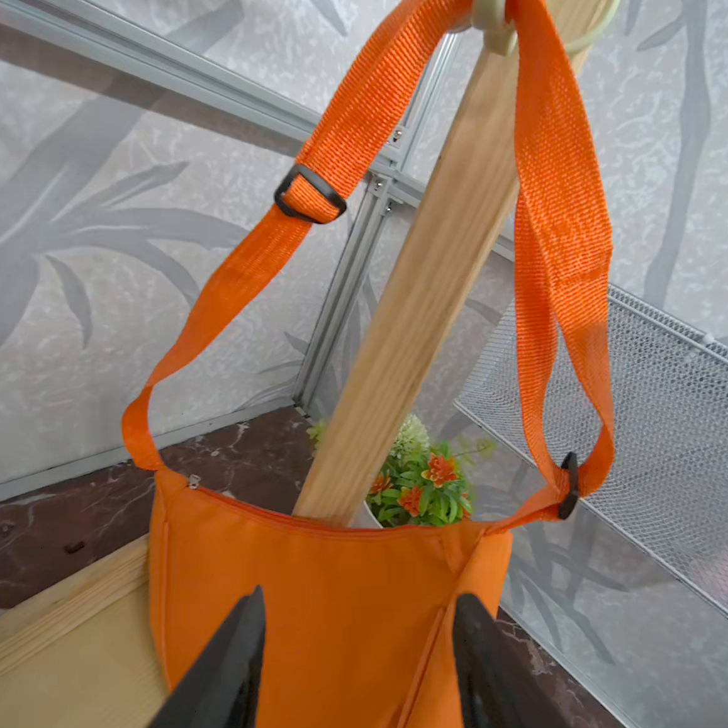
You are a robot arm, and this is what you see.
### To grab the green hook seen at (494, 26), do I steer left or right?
Right.

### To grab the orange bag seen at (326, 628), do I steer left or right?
Left.

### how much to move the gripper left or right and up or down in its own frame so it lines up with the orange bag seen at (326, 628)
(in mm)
The in-plane displacement from the gripper axis to the orange bag seen at (326, 628) amounts to 20 mm left and 170 mm down.

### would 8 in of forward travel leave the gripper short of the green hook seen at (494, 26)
No

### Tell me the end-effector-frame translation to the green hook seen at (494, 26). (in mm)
It's 51 mm right, 126 mm up and 136 mm forward in the gripper's frame.

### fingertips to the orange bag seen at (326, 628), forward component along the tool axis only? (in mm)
The orange bag seen at (326, 628): 112 mm.

